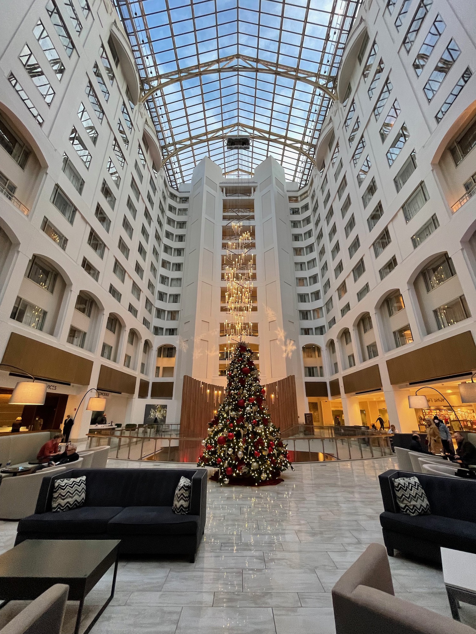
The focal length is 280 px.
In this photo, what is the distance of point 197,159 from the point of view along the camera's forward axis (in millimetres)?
36000

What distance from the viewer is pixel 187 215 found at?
35781 mm

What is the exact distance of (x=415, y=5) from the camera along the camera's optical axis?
1429cm

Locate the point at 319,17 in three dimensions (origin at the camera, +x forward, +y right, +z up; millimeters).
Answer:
(21734, 6303, 23145)

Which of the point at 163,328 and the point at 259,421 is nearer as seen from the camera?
the point at 259,421

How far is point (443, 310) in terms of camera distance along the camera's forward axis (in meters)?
13.7

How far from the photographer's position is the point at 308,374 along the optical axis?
1129 inches

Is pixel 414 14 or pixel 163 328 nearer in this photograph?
pixel 414 14

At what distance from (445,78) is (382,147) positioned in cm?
536

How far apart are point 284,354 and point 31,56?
24.1 m

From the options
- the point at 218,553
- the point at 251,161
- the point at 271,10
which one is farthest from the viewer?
the point at 251,161

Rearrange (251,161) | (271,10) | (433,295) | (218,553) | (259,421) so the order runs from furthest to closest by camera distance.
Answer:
(251,161) > (271,10) > (433,295) > (259,421) > (218,553)

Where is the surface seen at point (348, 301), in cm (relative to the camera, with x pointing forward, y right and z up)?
(2380, 931, 130)

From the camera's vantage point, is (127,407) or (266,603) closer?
(266,603)

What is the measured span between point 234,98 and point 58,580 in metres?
37.6

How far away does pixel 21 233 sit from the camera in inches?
462

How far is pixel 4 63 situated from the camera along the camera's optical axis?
1081 centimetres

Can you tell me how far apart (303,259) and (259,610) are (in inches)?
1279

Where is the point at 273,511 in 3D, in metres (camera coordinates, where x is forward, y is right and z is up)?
(5.24, 0.66, -3.62)

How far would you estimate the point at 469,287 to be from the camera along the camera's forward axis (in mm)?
11180

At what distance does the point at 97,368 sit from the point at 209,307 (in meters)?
13.0

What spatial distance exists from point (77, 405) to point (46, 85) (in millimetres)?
16468

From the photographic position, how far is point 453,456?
7094mm
